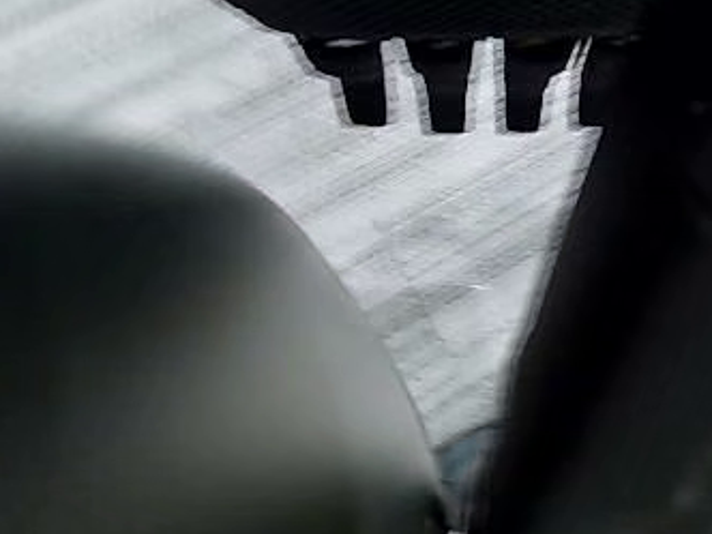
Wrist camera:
[INFO] the point at <76, 46> or the point at <16, 530> farther away: the point at <76, 46>
[INFO] the point at <412, 346> or the point at <243, 352> farther away: the point at <412, 346>
[INFO] the point at <419, 153> or the point at <447, 26> farther away: the point at <419, 153>
[INFO] the point at <16, 530> to the point at <412, 346> straight line: 568 mm
[INFO] distance the point at <419, 153> to the point at <483, 196>: 79 mm
[INFO] distance camera to the point at <483, 196>: 655 mm
[INFO] est. distance the point at <76, 46> to the point at <447, 26>: 691 mm
